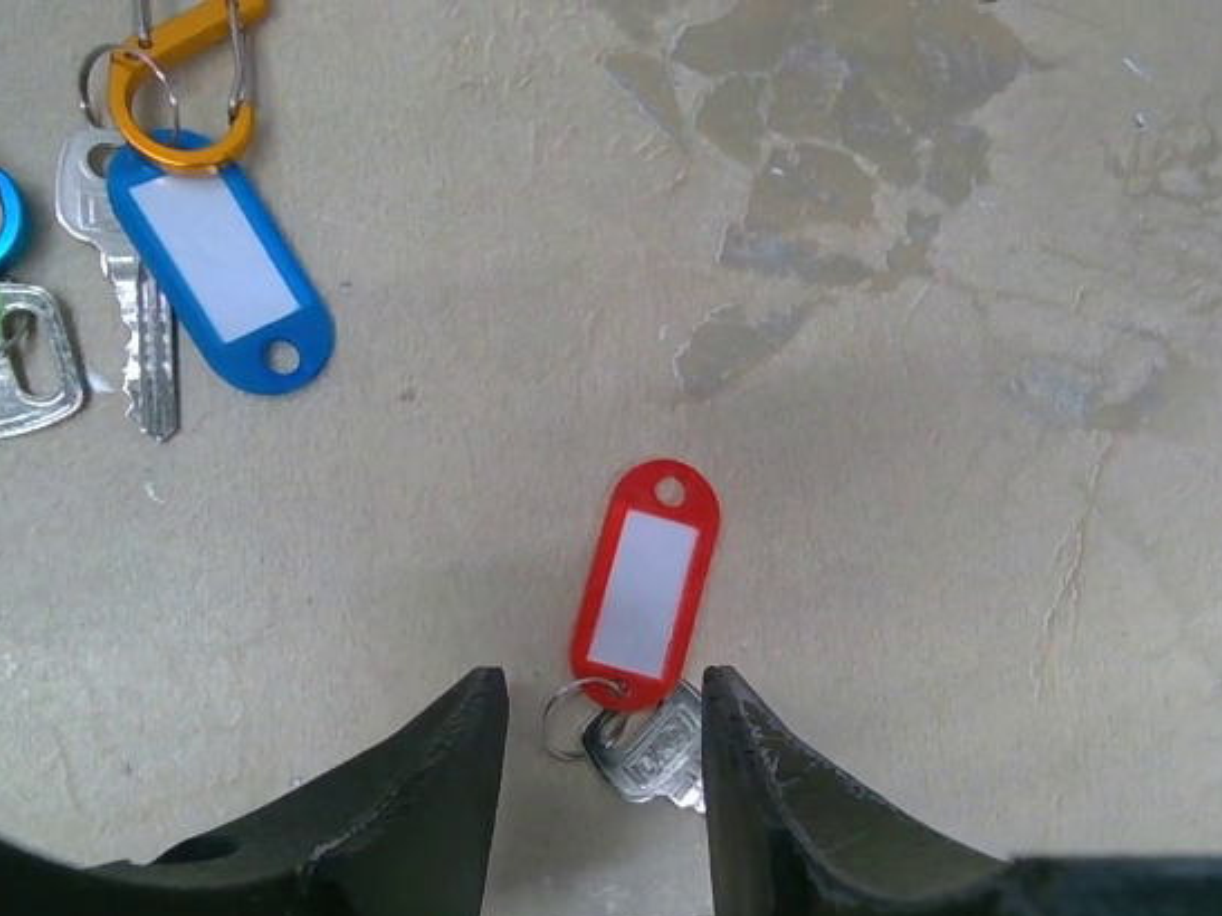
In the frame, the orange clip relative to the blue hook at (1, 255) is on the right.
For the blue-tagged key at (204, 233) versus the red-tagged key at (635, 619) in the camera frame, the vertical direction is up.
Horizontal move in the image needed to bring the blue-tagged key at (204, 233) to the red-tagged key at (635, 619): right.
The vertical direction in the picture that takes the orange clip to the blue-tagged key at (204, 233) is down.
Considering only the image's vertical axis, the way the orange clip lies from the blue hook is up.
